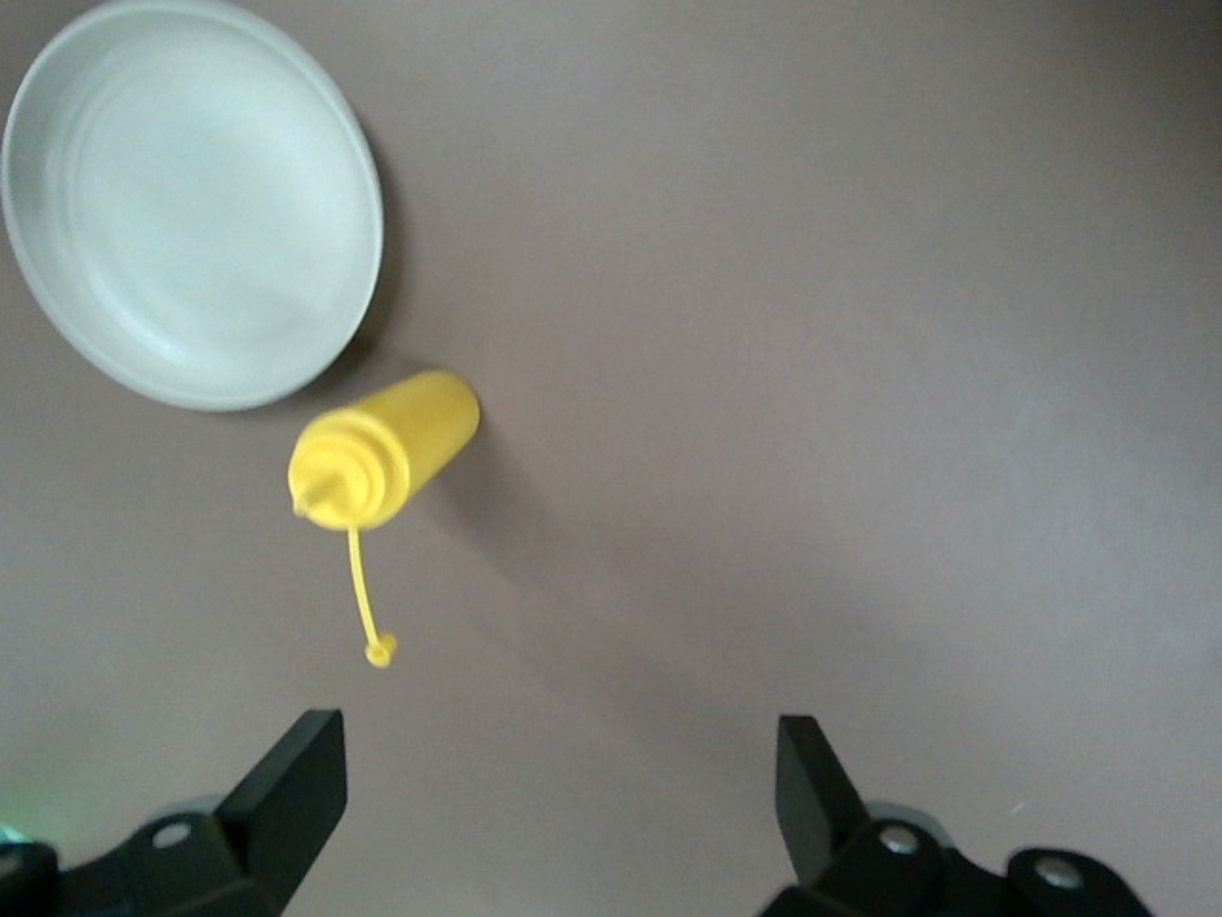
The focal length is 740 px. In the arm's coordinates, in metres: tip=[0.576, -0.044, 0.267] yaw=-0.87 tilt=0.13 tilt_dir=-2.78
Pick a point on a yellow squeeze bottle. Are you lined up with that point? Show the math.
Yellow squeeze bottle: at (363, 457)
Spot straight below the gripper: (612, 453)
Offset right in the picture ≈ -0.085 m
Offset up in the picture ≈ 0.034 m
Picture right, in the arm's axes = (cos(yaw), sin(yaw)) = (cos(-0.87), sin(-0.87)) = (0.645, -0.764)
Picture up, in the arm's axes = (-sin(yaw), cos(yaw)) = (0.764, 0.645)
Move = offset right × picture right + offset up × picture up = -0.085 × (0.645, -0.764) + 0.034 × (0.764, 0.645) = (-0.029, 0.087) m
Goal = tip + move = (0.576, -0.044) + (-0.029, 0.087) = (0.547, 0.043) m
Length of the move = √((-0.029)² + 0.087²) = 0.092 m
Lined up (within 0.02 m)? 0.092 ≥ 0.02, so no
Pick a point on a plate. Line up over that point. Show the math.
Plate: at (193, 199)
Spot straight below the gripper: (612, 453)
Offset right in the picture ≈ -0.225 m
Offset up in the picture ≈ 0.141 m
Picture right, in the arm's axes = (cos(yaw), sin(yaw)) = (cos(-0.87), sin(-0.87)) = (0.645, -0.764)
Picture up, in the arm's axes = (-sin(yaw), cos(yaw)) = (0.764, 0.645)
Move = offset right × picture right + offset up × picture up = -0.225 × (0.645, -0.764) + 0.141 × (0.764, 0.645) = (-0.037, 0.263) m
Goal = tip + move = (0.576, -0.044) + (-0.037, 0.263) = (0.539, 0.219) m
Length of the move = √((-0.037)² + 0.263²) = 0.266 m
Already lined up (within 0.02 m)? 0.266 ≥ 0.02, so no
